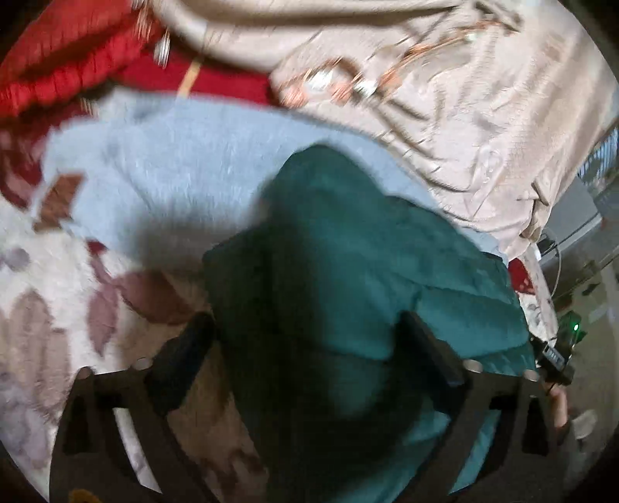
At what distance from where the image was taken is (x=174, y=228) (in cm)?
12.9

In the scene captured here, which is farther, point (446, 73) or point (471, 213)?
point (471, 213)

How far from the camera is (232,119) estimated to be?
182 millimetres

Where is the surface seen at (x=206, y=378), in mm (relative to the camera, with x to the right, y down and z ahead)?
(-54, 66, 107)

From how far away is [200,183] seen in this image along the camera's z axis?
5.86 inches

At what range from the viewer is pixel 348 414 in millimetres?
82

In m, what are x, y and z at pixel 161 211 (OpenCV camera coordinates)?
(-0.089, -0.026, 0.124)

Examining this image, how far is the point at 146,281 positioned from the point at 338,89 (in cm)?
26.4

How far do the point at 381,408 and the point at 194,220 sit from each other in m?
0.149

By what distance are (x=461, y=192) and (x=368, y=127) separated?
26.6 centimetres

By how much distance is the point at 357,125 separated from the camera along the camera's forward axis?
0.249 metres

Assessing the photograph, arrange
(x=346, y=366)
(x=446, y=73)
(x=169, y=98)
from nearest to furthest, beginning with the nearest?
(x=346, y=366) → (x=169, y=98) → (x=446, y=73)

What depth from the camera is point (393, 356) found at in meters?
0.101

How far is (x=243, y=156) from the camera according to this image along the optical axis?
0.569ft

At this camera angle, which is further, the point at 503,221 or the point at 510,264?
the point at 510,264

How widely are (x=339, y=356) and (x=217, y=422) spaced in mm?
75

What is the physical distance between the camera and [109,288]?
108 mm
